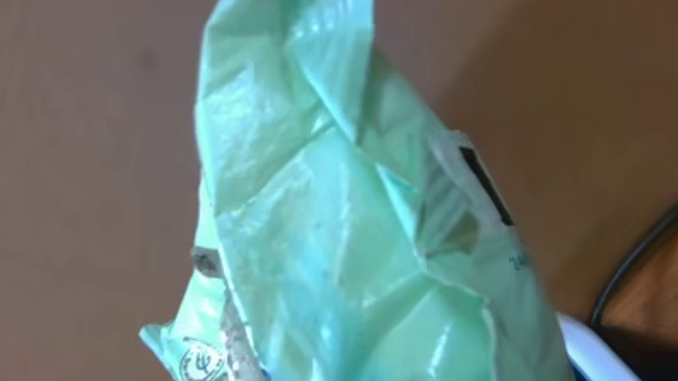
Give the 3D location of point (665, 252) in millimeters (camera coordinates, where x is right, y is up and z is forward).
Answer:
(131, -25, 215)

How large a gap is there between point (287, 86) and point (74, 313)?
15.3 cm

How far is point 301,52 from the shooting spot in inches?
3.32

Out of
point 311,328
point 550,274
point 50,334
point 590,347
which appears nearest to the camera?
point 311,328

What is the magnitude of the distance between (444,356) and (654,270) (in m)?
0.19

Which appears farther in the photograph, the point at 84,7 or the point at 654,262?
the point at 654,262

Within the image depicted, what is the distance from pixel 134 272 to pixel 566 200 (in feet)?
0.51

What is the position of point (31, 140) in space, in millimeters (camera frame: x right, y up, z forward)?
(-85, 14, 159)

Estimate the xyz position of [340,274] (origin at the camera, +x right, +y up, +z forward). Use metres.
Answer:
(0.000, -0.012, 0.076)

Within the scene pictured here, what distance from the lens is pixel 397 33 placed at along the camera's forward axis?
0.511ft

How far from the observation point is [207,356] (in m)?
0.11

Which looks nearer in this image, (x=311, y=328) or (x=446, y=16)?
(x=311, y=328)

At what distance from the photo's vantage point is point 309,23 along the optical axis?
0.08m

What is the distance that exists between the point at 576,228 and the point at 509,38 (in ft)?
0.28

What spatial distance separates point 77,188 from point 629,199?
7.54 inches

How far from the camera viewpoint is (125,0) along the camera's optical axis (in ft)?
0.46

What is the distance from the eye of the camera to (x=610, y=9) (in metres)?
0.16

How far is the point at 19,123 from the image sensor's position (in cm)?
15.6

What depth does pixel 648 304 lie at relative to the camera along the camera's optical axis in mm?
215

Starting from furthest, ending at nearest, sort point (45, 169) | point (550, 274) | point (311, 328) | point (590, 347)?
point (550, 274) → point (45, 169) → point (590, 347) → point (311, 328)

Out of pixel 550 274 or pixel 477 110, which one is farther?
pixel 550 274

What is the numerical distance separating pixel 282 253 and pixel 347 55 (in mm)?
30

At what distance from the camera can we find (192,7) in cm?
14.5
